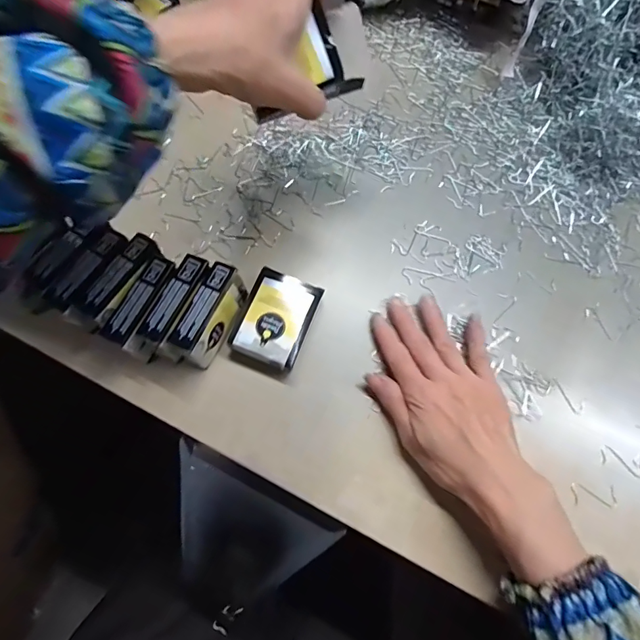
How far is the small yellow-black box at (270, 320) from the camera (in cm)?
37.6
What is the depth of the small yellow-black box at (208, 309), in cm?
35.5
